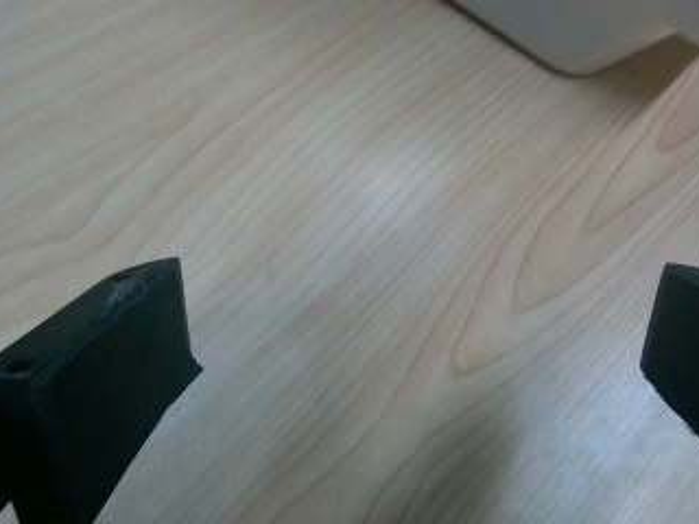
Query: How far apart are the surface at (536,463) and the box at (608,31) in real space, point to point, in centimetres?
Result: The distance of the surface at (536,463) from the box at (608,31) is about 14.3 centimetres.
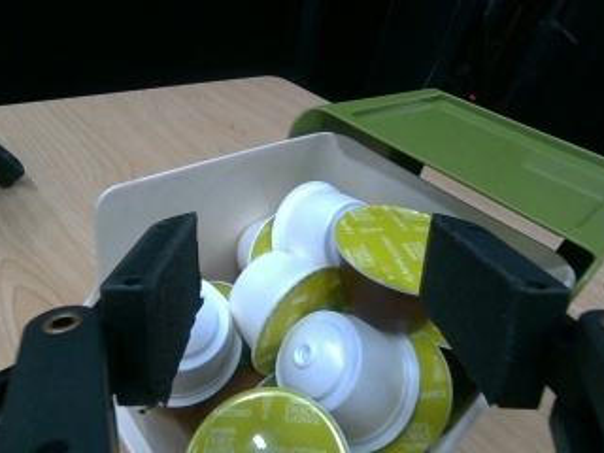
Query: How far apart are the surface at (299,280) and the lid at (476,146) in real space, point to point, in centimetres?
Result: The distance of the surface at (299,280) from the lid at (476,146) is about 13.3 centimetres.
